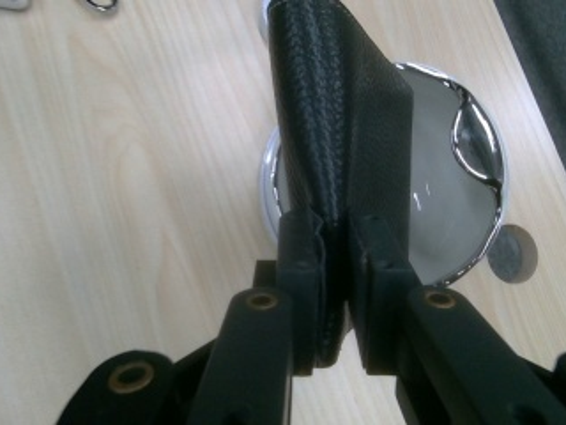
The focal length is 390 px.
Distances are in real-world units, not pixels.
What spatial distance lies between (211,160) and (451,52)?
0.773 ft

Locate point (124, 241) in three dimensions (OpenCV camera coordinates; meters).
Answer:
(-0.109, 0.020, 0.267)

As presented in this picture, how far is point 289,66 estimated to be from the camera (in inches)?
4.19

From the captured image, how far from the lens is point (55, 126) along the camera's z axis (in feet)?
0.884

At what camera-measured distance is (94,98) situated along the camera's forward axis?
277mm

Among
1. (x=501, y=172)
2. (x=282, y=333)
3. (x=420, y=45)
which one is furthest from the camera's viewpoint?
(x=420, y=45)

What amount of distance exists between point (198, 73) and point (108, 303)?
178 millimetres

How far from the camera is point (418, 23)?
33.6 centimetres

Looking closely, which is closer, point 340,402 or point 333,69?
point 333,69

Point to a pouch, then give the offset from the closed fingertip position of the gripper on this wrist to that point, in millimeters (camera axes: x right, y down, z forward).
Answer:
(344, 114), offset (5, -34, -5)

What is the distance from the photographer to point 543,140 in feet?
1.129

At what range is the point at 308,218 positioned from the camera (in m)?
0.099

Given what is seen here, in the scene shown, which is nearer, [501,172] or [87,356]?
[501,172]

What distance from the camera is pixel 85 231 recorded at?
0.263m

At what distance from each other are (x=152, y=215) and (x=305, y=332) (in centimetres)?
21.9

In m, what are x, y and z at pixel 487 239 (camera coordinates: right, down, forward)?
(0.108, 0.015, 0.200)

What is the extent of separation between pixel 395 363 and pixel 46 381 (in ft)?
0.836

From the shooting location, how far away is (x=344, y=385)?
28.1cm
